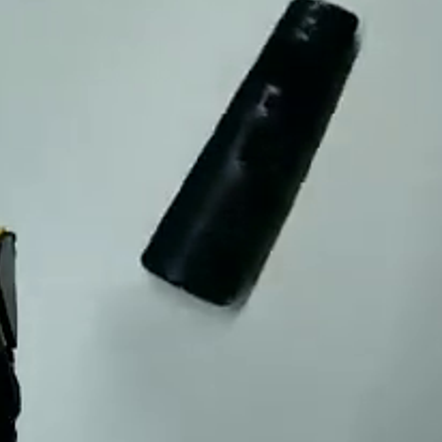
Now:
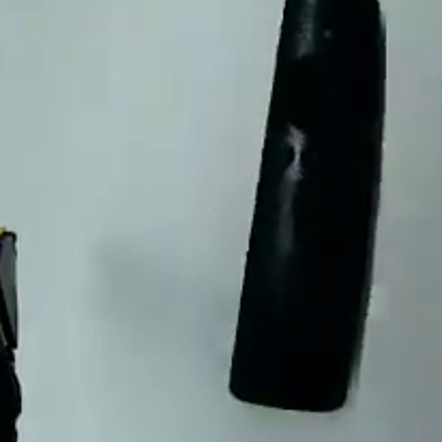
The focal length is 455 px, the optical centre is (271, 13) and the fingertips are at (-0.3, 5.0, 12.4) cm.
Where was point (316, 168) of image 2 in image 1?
[272, 123]
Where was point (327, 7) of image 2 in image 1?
[322, 14]
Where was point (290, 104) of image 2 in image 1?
[275, 66]
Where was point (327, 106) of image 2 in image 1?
[297, 79]
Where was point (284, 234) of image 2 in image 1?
[230, 160]
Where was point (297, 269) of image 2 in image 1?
[232, 188]
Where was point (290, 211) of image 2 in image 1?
[240, 147]
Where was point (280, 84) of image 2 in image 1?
[267, 53]
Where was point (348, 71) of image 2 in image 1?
[321, 62]
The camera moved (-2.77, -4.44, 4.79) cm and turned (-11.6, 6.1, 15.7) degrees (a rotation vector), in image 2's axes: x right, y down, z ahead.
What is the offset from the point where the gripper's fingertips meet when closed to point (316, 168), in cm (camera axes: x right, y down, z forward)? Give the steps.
Match in image 1: (272, 123)
Lens distortion: small
Corrected for the turn = (272, 123) rotated by (11.6, -6.1, -15.7) degrees = (241, 32)
Shift in y = 32 - 168 = -136 px
Pixels from centre = 32 - 13 = 19 px
Depth = (focal length · move down - pixels from centre · move ahead) / shift = (455 · (-4.44) - 19 · 4.79) / (-136) = (-2020.2 - 91.01) / (-136) = -2111.21 / (-136) = 15.5 cm
Right of the camera ≈ 1.6 cm
Down from the camera ≈ 5.5 cm
Offset = (right, down, depth) - fingertips = (1.6, 5.5, 15.5) - (-0.3, 5.0, 12.4) = (1.9, 0.5, 3.1) cm
Between the fingers? no
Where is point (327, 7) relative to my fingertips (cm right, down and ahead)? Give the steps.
Match in image 1: (322, 14)
Lens distortion: small
Corrected for the turn = (322, 14) rotated by (11.6, -6.1, -15.7) degrees = (260, -86)
Shift in y = -86 - 7 = -93 px
Pixels from centre = -86 - 13 = -99 px
Depth = (focal length · move down - pixels from centre · move ahead) / shift = (455 · (-4.44) - (-99) · 4.79) / (-93) = (-2020.2 - (-474.21)) / (-93) = -1545.99 / (-93) = 16.6 cm
Right of the camera = (x - centre x) · depth / focal length = (327 - 271) · 16.6 / 455 = 2.0 cm
Down from the camera = (y - centre y) · depth / focal length = (7 - 13) · 16.6 / 455 = -0.2 cm
Offset = (right, down, depth) - fingertips = (2.0, -0.2, 16.6) - (-0.3, 5.0, 12.4) = (2.3, -5.2, 4.2) cm
Between the fingers? no
